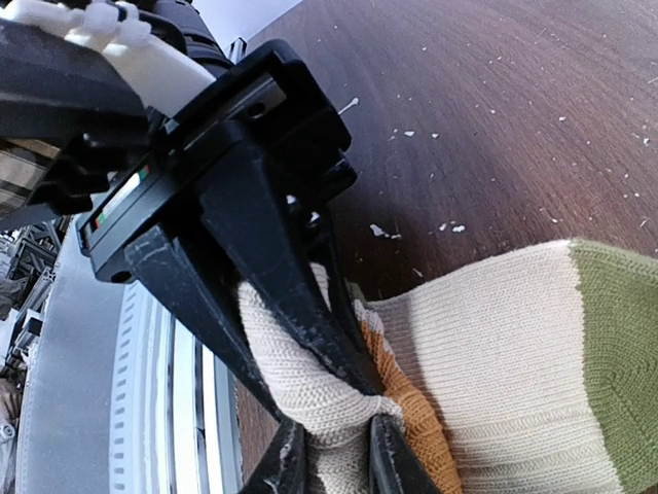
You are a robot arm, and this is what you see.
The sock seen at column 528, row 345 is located 6.0cm from the end effector's fingertips.
